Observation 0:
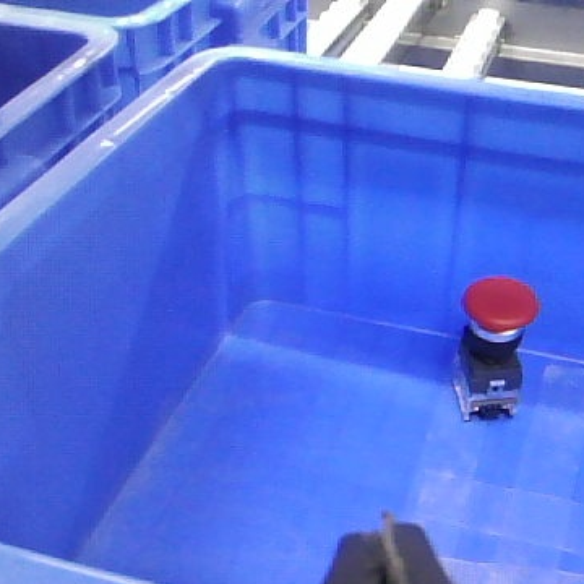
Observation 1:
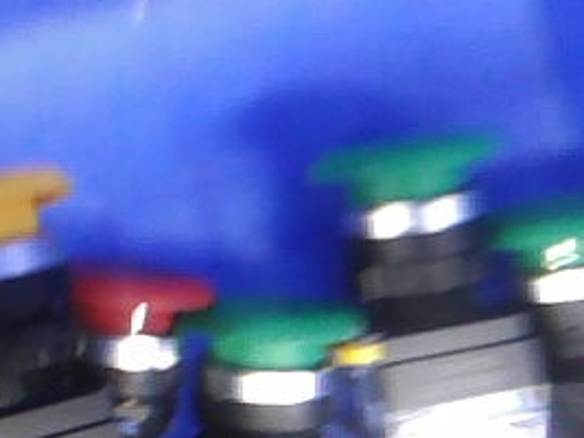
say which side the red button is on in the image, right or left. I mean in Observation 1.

Left

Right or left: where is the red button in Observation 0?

Right

